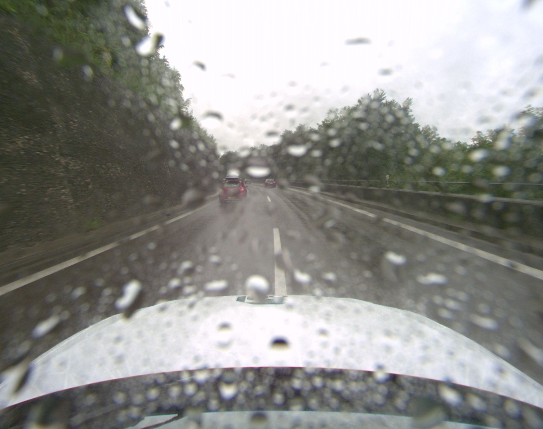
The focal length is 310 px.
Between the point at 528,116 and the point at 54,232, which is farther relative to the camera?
the point at 528,116

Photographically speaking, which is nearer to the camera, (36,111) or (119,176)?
(36,111)

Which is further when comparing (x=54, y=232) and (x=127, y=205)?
(x=127, y=205)

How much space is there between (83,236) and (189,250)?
371 centimetres

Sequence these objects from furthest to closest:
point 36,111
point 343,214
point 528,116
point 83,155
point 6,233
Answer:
point 528,116
point 343,214
point 83,155
point 36,111
point 6,233

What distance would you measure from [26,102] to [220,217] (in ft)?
39.4

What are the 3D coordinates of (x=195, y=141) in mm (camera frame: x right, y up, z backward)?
(-7496, 7013, -29478)

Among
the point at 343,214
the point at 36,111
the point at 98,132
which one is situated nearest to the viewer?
the point at 36,111

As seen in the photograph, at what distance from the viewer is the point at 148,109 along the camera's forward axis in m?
17.6

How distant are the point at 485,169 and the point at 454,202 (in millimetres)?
10179

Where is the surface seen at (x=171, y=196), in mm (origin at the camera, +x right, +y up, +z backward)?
(-5615, 1030, -17204)

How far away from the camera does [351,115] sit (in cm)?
4395

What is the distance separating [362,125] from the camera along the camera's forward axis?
120ft

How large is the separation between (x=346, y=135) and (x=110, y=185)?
30.5 meters

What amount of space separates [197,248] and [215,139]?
167 feet

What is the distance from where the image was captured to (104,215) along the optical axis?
33.2 ft

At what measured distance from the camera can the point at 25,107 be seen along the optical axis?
769 cm

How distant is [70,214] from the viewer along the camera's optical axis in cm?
842

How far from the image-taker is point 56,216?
314 inches

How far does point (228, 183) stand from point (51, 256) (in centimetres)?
1285

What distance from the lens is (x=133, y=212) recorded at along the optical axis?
12.2 metres

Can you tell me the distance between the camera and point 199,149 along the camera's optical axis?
101 feet

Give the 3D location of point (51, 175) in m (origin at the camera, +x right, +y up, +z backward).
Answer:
(-5.95, 1.04, -8.11)
